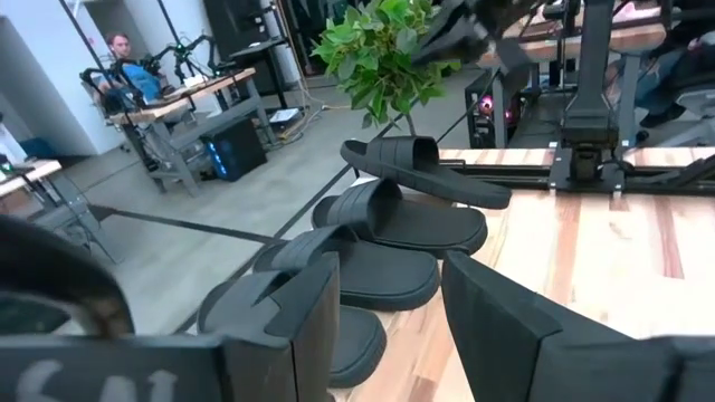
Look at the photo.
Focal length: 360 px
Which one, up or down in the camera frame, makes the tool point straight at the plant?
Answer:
Should be up.
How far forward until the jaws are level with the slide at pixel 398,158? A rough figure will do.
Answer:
40 cm along the approach axis.
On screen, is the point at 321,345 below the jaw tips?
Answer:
Yes.
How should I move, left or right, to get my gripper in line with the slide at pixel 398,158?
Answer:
That's right.
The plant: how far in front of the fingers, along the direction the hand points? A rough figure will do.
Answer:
Looks like 44 cm.
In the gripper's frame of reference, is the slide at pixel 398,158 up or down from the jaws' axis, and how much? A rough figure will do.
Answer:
The gripper should go 5 cm down.
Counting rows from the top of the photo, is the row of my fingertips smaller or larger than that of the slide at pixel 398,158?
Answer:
The row number is larger for the fingertips.
